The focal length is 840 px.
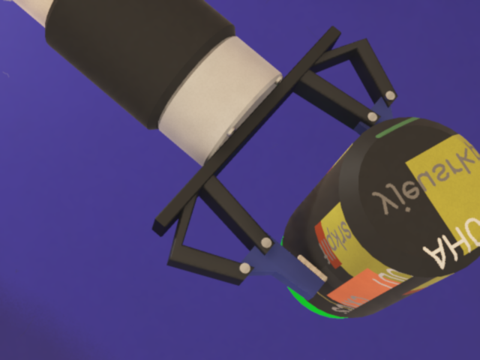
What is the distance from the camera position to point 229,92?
0.364 metres

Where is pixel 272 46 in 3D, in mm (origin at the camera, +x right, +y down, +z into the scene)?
(30, -121, 768)

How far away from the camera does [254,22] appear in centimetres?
77.1

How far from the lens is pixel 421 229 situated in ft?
1.059

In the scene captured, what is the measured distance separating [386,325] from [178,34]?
0.443 m

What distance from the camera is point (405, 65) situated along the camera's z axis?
765 mm

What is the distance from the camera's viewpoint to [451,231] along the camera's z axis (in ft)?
1.066

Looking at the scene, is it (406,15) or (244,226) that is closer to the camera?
(244,226)

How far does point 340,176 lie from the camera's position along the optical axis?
0.330m

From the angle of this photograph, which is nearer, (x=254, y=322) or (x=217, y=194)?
(x=217, y=194)

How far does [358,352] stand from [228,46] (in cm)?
42.8

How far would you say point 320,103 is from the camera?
402 millimetres

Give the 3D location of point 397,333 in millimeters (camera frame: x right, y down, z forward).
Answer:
(136, 133, 733)

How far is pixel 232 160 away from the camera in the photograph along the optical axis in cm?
75.4

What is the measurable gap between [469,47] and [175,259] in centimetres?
49.7

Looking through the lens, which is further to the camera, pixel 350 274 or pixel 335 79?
pixel 335 79

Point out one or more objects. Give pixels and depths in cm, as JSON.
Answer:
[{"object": "jar", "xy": [389, 217], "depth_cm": 32.2}]

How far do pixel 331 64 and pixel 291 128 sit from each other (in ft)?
1.141
